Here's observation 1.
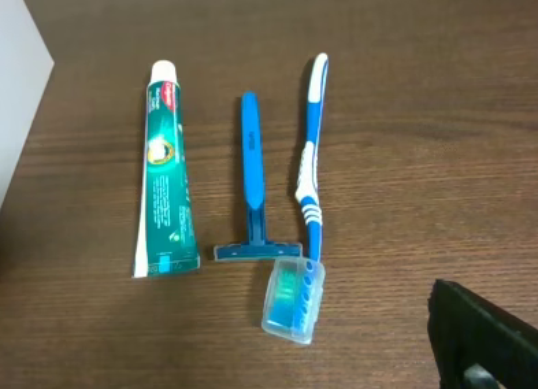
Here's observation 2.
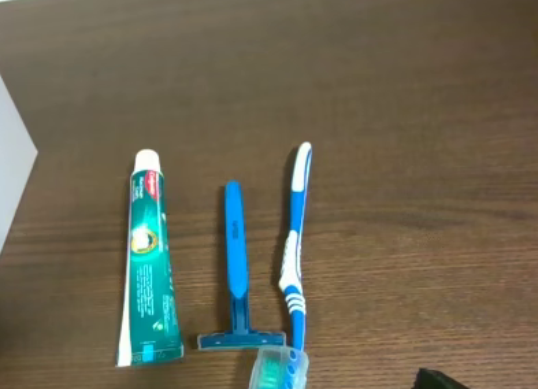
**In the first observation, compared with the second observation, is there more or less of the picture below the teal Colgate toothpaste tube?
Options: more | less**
more

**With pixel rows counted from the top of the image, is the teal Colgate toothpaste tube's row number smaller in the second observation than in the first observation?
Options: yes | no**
no

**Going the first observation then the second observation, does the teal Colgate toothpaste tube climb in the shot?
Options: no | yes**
no

